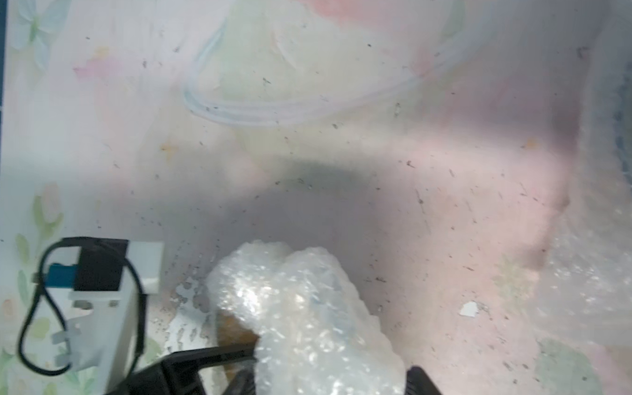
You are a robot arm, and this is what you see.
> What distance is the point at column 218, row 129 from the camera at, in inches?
11.1
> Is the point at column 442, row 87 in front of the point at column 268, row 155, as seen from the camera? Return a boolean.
True
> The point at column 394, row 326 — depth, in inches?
8.9
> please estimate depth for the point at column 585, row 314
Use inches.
7.3
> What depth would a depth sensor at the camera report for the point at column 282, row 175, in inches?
10.2
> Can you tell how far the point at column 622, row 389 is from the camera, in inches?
7.1
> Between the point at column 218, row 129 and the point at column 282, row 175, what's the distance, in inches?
3.0
